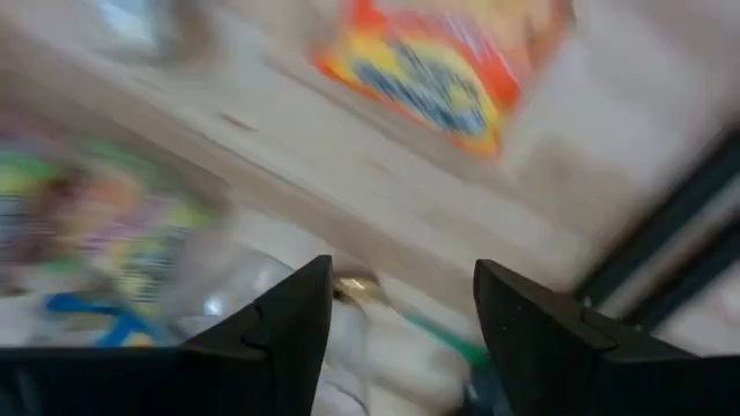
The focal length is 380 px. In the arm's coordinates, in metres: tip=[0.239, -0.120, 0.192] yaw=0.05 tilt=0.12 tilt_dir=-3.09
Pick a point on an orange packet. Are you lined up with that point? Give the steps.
Orange packet: pixel (445, 64)
Going straight down, the gripper lands at: (414, 143)
Error right in the image ≈ 0.019 m
Error up in the image ≈ 0.059 m
Image right, in the arm's axes = (cos(yaw), sin(yaw)) = (cos(0.05), sin(0.05)) = (0.999, 0.050)
Image up, in the arm's axes = (-sin(yaw), cos(yaw)) = (-0.050, 0.999)
Move = error right × image right + error up × image up = 0.019 × (0.999, 0.050) + 0.059 × (-0.050, 0.999) = (0.016, 0.060) m
New position = tip + move = (0.239, -0.120) + (0.016, 0.060) = (0.255, -0.060) m
Length of the move = √(0.016² + 0.060²) = 0.062 m
Lined up (within 0.02 m)? 0.062 ≥ 0.02, so no
